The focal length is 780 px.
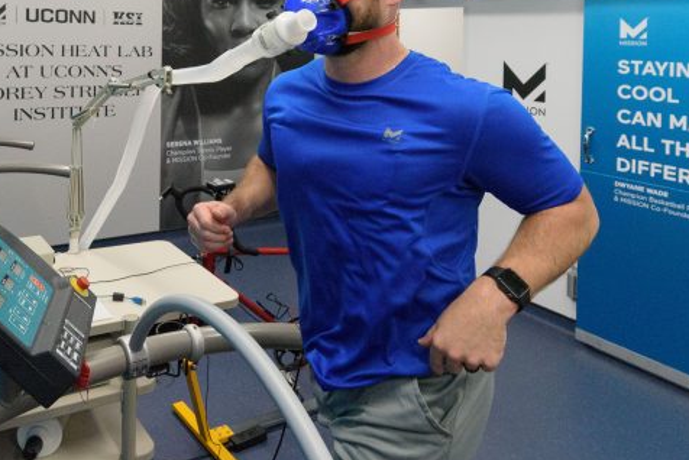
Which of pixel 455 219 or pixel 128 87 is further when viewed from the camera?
pixel 128 87

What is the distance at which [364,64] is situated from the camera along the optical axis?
1.56 m

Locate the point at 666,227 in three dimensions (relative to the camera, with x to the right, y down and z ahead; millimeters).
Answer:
(1614, -13, 3936)

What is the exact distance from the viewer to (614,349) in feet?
13.9

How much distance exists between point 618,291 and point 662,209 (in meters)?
0.51

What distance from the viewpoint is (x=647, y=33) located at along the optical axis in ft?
12.8

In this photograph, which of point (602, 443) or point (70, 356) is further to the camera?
point (602, 443)

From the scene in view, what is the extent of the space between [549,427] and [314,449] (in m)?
2.91

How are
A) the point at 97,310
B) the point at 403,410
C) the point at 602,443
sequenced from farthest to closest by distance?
1. the point at 602,443
2. the point at 97,310
3. the point at 403,410

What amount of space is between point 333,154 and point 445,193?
0.23 meters

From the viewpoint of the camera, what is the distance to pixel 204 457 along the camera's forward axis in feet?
10.4

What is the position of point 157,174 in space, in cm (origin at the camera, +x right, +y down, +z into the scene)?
(-159, -47, 653)

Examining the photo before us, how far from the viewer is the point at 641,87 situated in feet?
13.1

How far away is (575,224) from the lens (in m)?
1.47

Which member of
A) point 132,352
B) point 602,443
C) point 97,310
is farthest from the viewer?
point 602,443

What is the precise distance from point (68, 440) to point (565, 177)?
5.54 feet

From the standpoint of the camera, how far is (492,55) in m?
4.95

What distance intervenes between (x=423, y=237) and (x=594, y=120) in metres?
3.11

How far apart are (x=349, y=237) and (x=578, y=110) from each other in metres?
3.30

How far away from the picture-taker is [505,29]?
4.83 metres

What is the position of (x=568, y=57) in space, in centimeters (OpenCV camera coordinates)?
(128, -99, 446)

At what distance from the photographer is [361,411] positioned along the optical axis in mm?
1537

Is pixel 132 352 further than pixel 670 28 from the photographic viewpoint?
No
